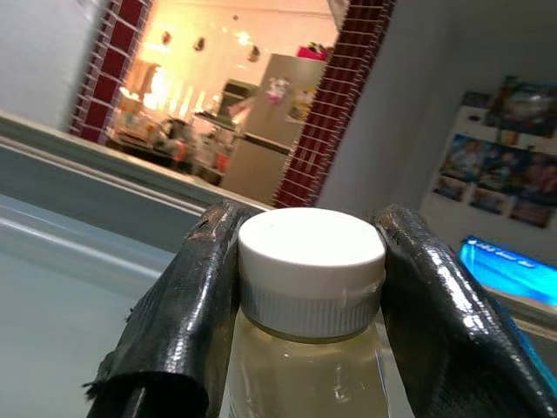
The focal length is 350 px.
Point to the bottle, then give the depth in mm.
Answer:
(311, 347), 75 mm

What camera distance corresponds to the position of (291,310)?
72mm

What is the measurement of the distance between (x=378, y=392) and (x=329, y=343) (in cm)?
2.3

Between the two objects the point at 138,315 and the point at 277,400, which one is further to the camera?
the point at 277,400

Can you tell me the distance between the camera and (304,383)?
0.077m

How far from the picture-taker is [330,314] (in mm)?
73

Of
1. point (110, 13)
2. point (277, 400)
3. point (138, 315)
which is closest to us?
point (138, 315)

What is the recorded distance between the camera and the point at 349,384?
7.9 centimetres

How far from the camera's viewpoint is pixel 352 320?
7.5 centimetres

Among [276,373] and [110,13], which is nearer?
[276,373]

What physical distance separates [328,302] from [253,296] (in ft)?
0.052

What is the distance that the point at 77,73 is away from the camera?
62.3 centimetres

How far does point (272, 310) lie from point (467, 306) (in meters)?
0.036

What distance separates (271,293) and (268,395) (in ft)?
0.090

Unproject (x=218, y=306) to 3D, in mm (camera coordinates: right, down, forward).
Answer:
(-10, 18, 62)

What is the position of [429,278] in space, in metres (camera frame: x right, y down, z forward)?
(0.028, 0.013, 0.065)

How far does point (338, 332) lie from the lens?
0.244ft

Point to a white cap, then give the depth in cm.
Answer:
(311, 252), 7.4 cm

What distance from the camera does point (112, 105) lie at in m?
0.681
